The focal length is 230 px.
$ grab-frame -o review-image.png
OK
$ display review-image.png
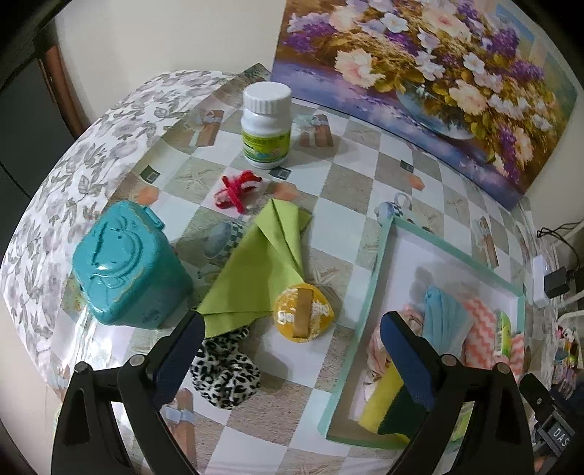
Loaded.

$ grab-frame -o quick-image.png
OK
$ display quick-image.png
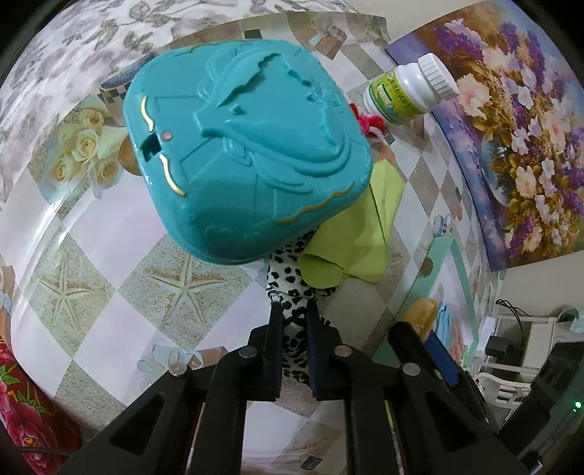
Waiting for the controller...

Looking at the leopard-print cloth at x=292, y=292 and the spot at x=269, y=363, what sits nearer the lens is the spot at x=269, y=363.
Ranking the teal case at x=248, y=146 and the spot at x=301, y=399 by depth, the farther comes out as the spot at x=301, y=399.
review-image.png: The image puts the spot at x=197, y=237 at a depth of 22.3 cm.
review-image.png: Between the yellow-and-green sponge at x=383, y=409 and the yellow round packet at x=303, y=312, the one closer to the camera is the yellow-and-green sponge.
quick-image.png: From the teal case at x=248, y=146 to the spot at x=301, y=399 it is 18.4 cm.
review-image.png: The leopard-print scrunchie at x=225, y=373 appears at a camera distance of 14.6 cm.
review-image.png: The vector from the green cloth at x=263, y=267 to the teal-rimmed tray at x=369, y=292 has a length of 10.4 cm.
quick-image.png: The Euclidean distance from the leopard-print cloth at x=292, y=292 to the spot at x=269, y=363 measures 4.9 cm.
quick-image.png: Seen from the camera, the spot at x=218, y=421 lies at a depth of 4.3 cm.
